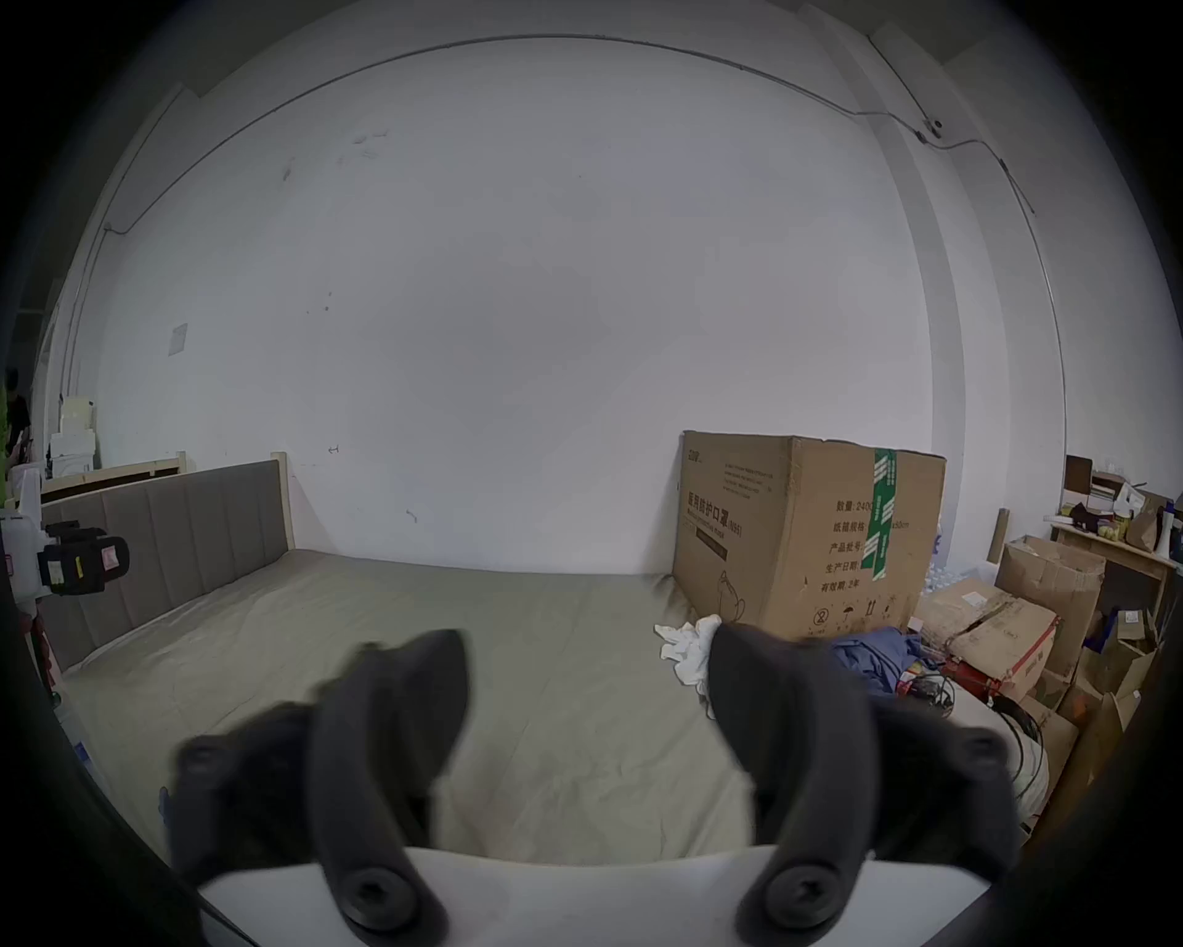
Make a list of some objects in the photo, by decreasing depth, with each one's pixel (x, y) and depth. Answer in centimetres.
white cloth: [688, 646]; 69.3 cm
large brown cardboard box: [790, 537]; 55.3 cm

